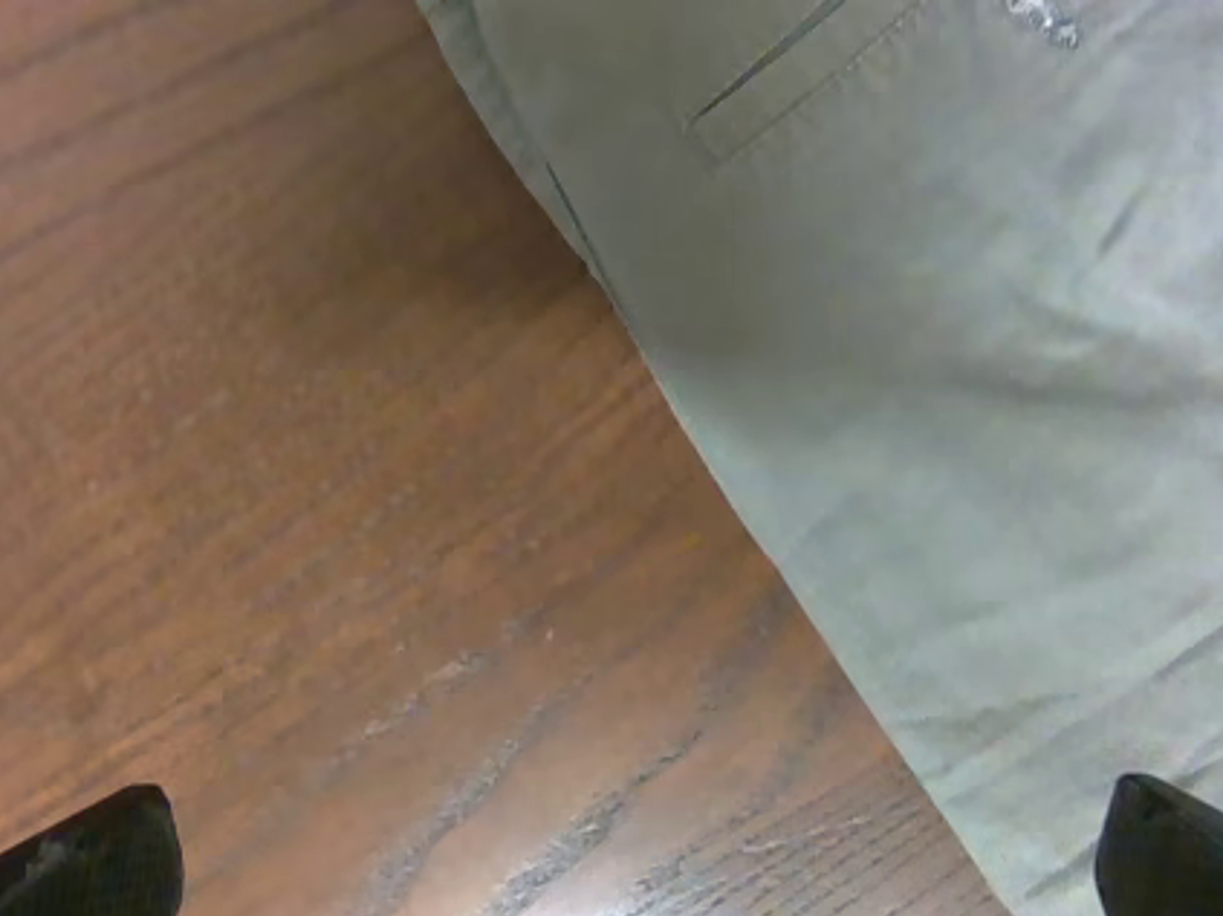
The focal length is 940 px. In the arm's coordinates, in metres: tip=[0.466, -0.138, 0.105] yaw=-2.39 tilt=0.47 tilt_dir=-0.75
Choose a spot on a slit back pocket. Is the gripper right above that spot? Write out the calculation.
Slit back pocket: at (727, 128)
Going straight down, the gripper lands at: (650, 697)
Error right in the image: about 0.015 m
Error up in the image: about 0.119 m
Image right, in the arm's axes = (cos(yaw), sin(yaw)) = (cos(-2.39), sin(-2.39)) = (-0.731, -0.683)
Image up, in the arm's axes = (-sin(yaw), cos(yaw)) = (0.683, -0.731)
Move = error right * image right + error up * image up = 0.015 * (-0.731, -0.683) + 0.119 * (0.683, -0.731) = (0.070, -0.097) m
New position = tip + move = (0.466, -0.138) + (0.070, -0.097) = (0.536, -0.235) m
Length of the move = sqrt(0.070^2 + (-0.097)^2) = 0.120 m
Lined up (within 0.02 m)? 0.120 >= 0.02, so no
